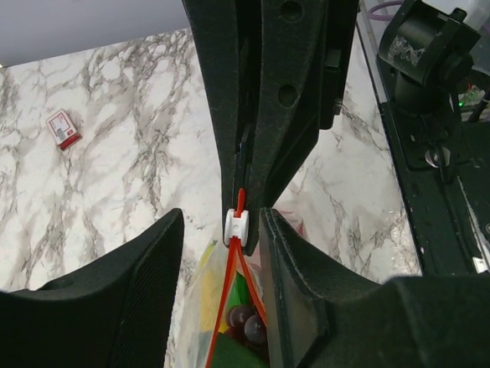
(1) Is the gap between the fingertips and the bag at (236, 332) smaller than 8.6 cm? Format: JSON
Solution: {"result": false}
